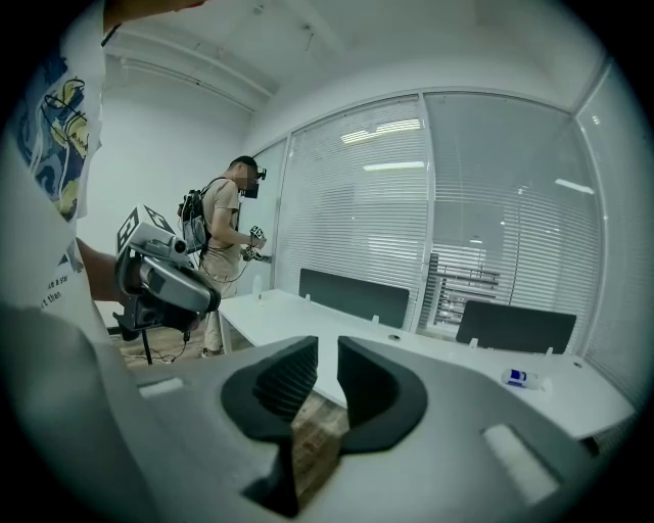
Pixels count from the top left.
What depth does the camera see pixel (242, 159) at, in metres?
Maybe 0.946 metres.
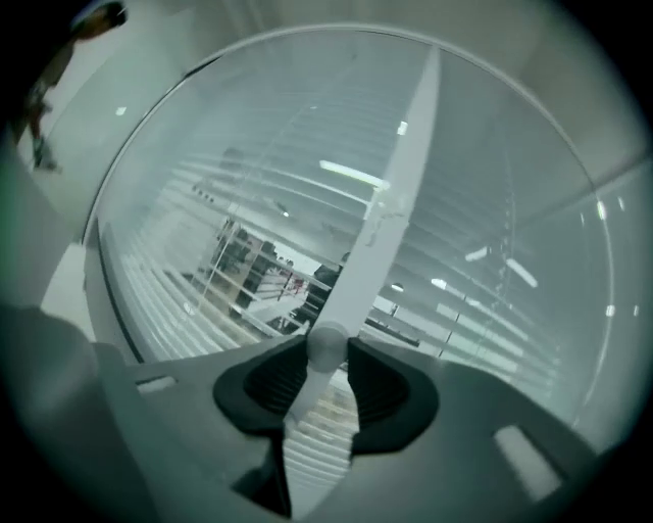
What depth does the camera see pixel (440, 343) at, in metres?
Maybe 0.113 metres.
